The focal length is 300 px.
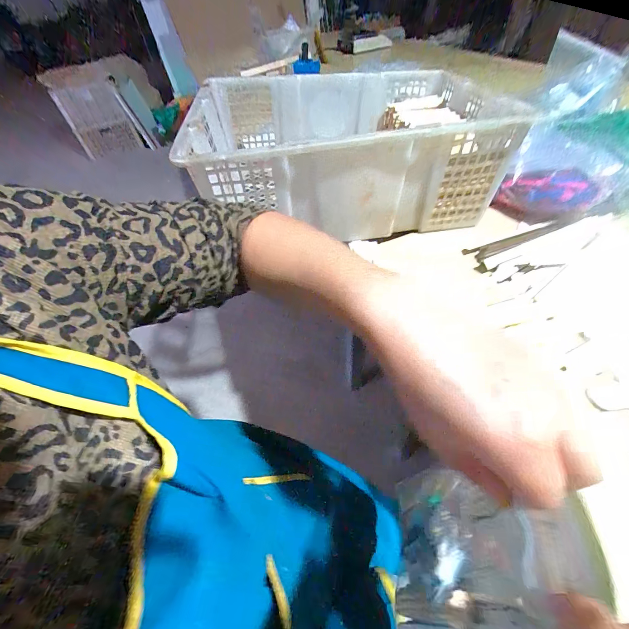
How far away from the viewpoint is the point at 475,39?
135.4 cm

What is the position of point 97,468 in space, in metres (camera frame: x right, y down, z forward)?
(-0.138, 0.098, 0.193)

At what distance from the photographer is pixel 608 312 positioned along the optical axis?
37.0 cm

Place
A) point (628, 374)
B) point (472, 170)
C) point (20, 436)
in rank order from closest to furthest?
point (20, 436) → point (628, 374) → point (472, 170)

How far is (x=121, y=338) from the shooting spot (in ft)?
0.72

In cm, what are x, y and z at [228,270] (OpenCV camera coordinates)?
(-8.0, -4.1, 28.0)

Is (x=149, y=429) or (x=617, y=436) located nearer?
(x=149, y=429)

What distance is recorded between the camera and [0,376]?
15.6 centimetres

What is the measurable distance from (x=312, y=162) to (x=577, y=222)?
0.41 m

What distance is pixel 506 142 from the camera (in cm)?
41.0

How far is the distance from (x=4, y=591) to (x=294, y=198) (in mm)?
447

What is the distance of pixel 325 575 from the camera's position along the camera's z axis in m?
0.34

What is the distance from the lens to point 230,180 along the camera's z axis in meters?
0.40

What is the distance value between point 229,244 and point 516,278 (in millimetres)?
374

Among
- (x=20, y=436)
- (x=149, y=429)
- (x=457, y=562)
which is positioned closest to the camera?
(x=20, y=436)

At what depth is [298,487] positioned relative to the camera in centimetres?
37.9

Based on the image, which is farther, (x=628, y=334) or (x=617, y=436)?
(x=628, y=334)

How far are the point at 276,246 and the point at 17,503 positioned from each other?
228mm

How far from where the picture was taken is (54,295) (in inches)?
7.22

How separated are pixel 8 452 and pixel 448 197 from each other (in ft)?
1.78

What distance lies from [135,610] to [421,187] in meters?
0.52

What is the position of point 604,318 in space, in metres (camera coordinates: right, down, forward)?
(0.350, 0.005, 0.366)

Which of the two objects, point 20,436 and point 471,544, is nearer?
point 20,436
